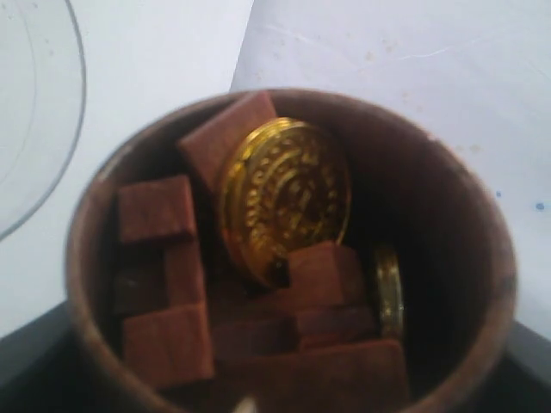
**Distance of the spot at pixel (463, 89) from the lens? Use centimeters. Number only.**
56.4

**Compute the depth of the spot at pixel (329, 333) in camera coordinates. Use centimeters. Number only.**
7.5

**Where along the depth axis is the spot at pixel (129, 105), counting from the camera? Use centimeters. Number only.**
37.8

